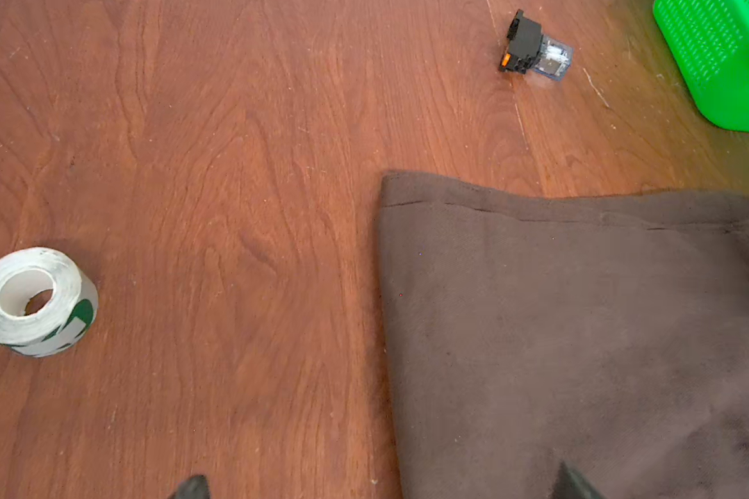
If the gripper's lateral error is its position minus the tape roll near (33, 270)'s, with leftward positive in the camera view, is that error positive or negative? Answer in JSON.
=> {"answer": "negative"}
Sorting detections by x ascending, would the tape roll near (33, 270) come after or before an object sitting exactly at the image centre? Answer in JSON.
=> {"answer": "before"}
